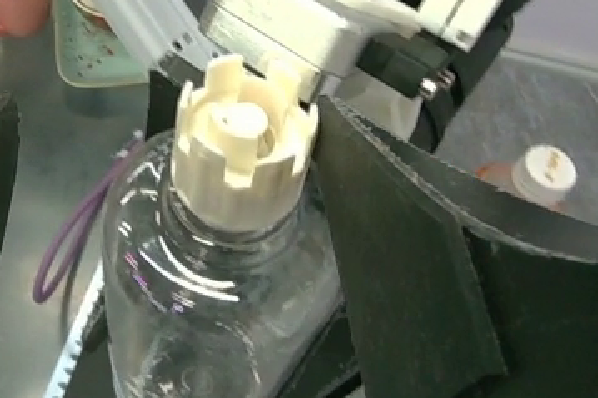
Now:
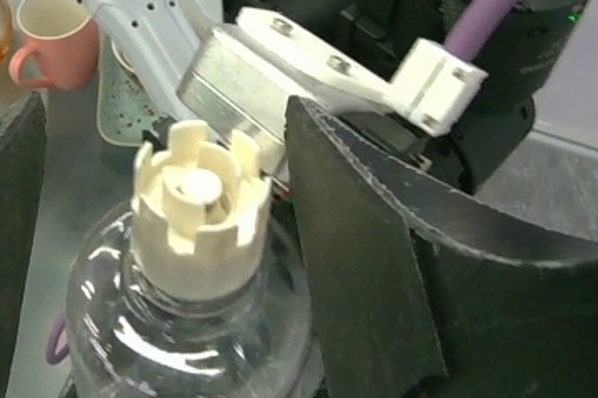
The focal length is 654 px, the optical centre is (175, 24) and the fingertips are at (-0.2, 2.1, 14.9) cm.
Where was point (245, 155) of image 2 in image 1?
[288, 85]
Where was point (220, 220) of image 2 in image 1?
[266, 153]
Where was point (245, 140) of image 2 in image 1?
[284, 71]
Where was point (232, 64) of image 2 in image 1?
out of view
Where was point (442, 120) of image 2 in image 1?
[475, 35]
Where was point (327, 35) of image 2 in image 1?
out of view
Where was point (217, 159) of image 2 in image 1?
[260, 91]
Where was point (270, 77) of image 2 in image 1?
[300, 5]
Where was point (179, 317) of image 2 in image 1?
[226, 249]
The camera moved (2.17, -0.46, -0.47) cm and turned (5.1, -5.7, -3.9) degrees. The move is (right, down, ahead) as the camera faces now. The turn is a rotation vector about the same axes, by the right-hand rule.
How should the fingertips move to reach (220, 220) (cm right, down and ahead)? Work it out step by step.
Same point in image 1: (266, 153)
Lens distortion: small
With the camera's turn undone = (266, 153) rotated by (-5.1, 5.7, 3.9) degrees = (325, 226)
Shift in x = 325 - 220 = 105 px
Pixels from centre = 325 - 175 = 150 px
Depth = (focal length × move right - pixels from centre × move ahead) / shift = (654 × 2.17 - 150 × (-0.47)) / 105 = (1419.18 - (-70.5)) / 105 = 1489.68 / 105 = 14.2 cm
Right of the camera = (x - centre x) × depth / focal length = (220 - 175) × 14.2 / 654 = 1.0 cm
Down from the camera = (y - centre y) × depth / focal length = (220 - 24) × 14.2 / 654 = 4.3 cm
From the fingertips = (right, down, depth) - fingertips = (1.0, 4.3, 14.2) - (-0.2, 2.1, 14.9) = (1.2, 2.2, -0.7) cm
Would the fingertips close on that exact spot? yes
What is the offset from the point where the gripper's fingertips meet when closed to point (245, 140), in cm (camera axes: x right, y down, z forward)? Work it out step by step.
Same point in image 1: (284, 71)
Lens distortion: small
With the camera's turn undone = (284, 71) rotated by (-5.1, 5.7, 3.9) degrees = (348, 142)
Shift in x = 348 - 245 = 103 px
Pixels from centre = 348 - 175 = 173 px
Depth = (focal length × move right - pixels from centre × move ahead) / shift = (654 × 2.17 - 173 × (-0.47)) / 103 = (1419.18 - (-81.31)) / 103 = 1500.49 / 103 = 14.6 cm
Right of the camera = (x - centre x) × depth / focal length = (245 - 175) × 14.6 / 654 = 1.6 cm
Down from the camera = (y - centre y) × depth / focal length = (140 - 24) × 14.6 / 654 = 2.6 cm
From the fingertips = (right, down, depth) - fingertips = (1.6, 2.6, 14.6) - (-0.2, 2.1, 14.9) = (1.8, 0.5, -0.3) cm
Would the fingertips close on that exact spot? yes
